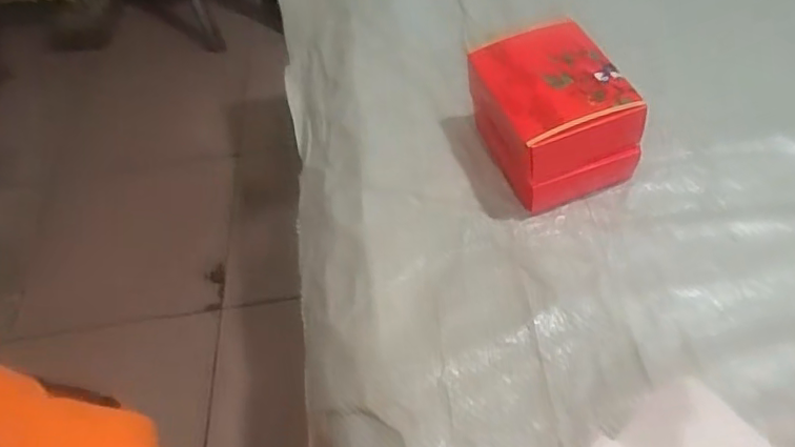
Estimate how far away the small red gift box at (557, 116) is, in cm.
45.2
